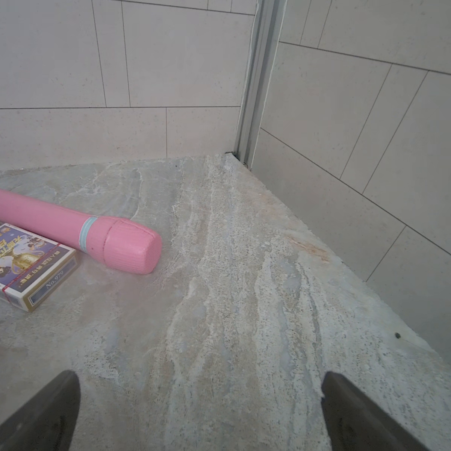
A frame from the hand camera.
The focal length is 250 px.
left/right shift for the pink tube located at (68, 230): Left 126 mm.
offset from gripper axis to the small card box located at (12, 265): Left 163 mm / down 29 mm.
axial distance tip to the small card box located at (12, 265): 122 mm.
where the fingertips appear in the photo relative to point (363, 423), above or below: Above.
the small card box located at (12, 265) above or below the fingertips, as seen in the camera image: Above.
